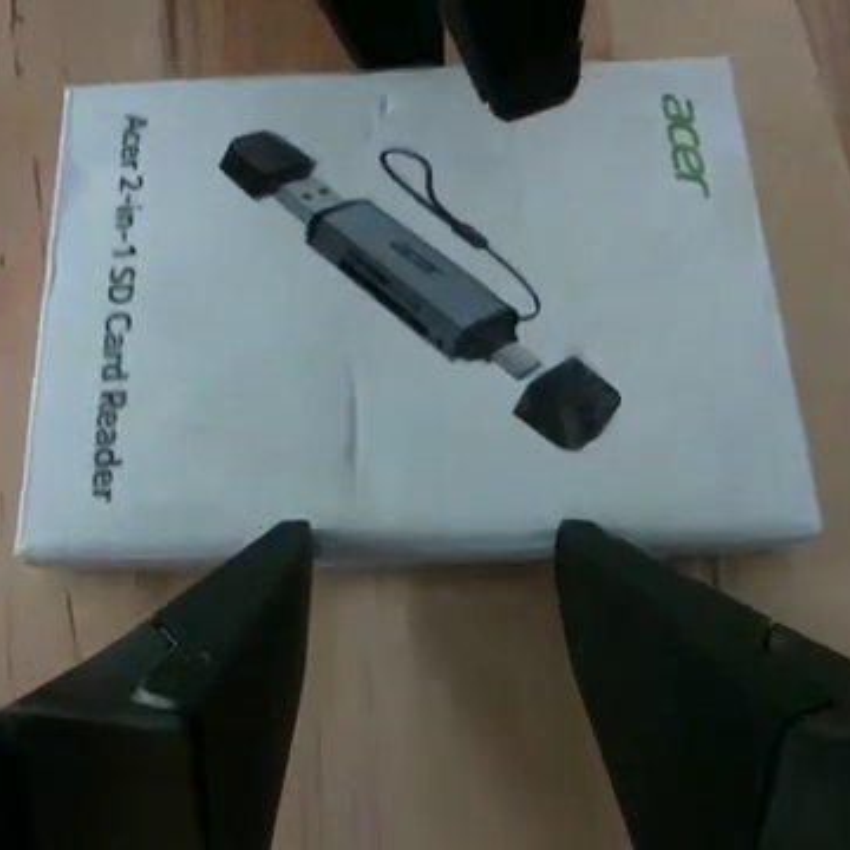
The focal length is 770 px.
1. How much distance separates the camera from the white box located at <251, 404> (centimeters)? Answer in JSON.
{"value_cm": 10.7}
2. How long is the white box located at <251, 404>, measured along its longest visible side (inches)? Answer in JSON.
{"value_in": 4.2}
